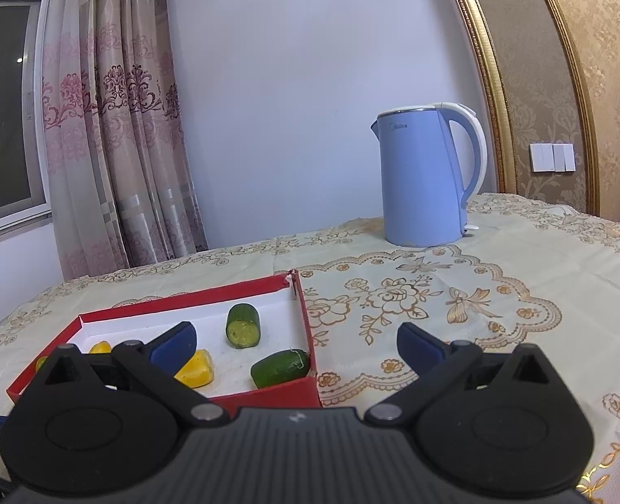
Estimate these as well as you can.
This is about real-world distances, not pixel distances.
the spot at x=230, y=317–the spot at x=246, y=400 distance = 0.121 m
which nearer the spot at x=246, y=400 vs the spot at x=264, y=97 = the spot at x=246, y=400
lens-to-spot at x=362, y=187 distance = 1.122 m
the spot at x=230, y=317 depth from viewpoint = 0.287 m
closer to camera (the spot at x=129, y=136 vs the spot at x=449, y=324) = the spot at x=449, y=324
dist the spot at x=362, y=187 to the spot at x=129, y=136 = 0.873 m
